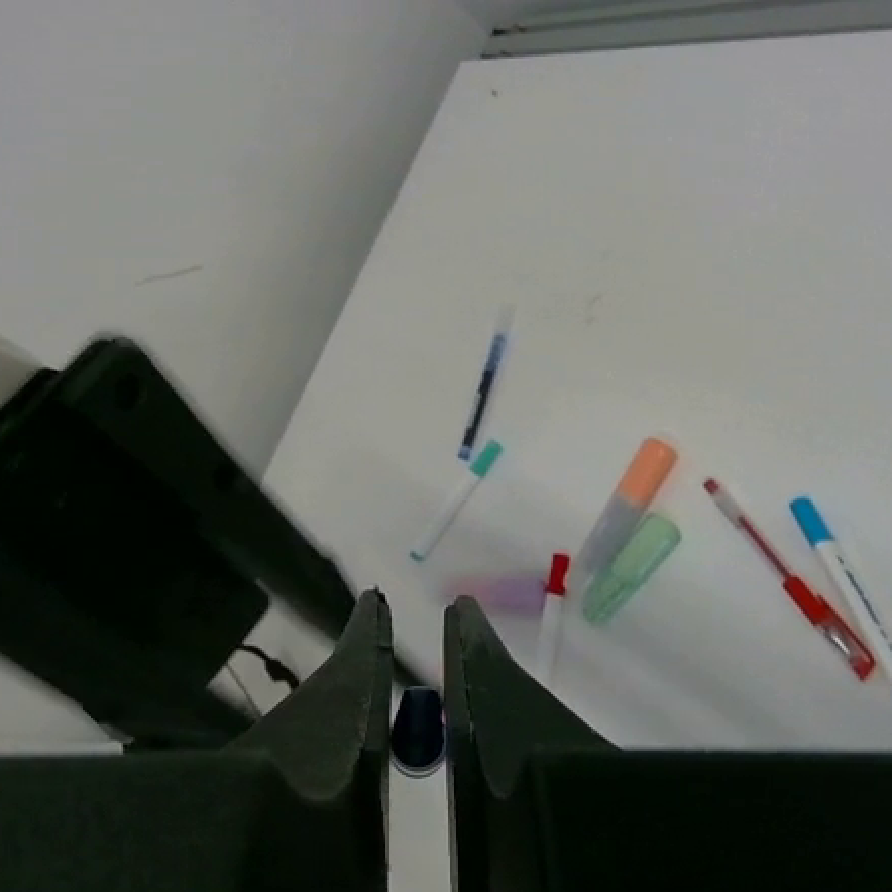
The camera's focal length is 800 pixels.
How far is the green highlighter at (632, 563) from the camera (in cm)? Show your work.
Actual span ≈ 8.5 cm
Edges: (588, 618), (669, 520)
Span in pixels = sqrt((669 - 588)^2 + (618 - 520)^2) = 127 px
Depth = focal length * actual span / span in pixels = 800 * 8.5 / 127 = 53.5 cm
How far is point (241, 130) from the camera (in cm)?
84.7
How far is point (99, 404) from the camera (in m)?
0.191
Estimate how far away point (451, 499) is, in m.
0.673
